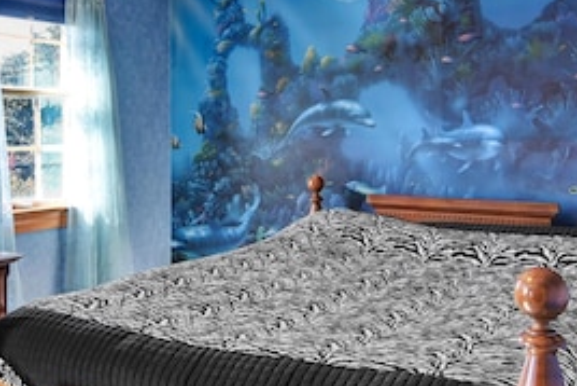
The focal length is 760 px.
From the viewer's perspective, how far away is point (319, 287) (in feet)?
9.10

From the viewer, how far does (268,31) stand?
435cm

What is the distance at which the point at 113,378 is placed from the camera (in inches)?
74.7

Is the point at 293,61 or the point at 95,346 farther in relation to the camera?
the point at 293,61

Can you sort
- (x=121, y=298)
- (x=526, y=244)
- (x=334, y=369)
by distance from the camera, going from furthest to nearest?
(x=526, y=244) > (x=121, y=298) > (x=334, y=369)

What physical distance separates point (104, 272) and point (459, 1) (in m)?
2.38

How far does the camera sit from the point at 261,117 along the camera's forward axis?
442 cm

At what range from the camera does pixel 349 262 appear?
10.6ft

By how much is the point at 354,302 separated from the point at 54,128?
2.25 m

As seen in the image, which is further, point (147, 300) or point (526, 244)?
point (526, 244)

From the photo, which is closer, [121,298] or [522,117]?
[121,298]

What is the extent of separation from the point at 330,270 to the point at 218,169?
1694 millimetres

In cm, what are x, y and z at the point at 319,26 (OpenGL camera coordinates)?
(17, 93, -420)

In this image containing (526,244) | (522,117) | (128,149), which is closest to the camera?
(526,244)

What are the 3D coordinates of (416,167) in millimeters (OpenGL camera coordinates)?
(661, 142, -3995)

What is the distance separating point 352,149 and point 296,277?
1387 millimetres

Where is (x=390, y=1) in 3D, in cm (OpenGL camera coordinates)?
(54, 102, -399)

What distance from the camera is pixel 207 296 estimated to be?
2526mm

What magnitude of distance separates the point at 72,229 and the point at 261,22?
63.1 inches

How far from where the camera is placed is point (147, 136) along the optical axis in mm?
4591

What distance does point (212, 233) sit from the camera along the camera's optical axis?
15.3 ft

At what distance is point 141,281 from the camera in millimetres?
2638

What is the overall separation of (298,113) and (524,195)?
1.30 metres
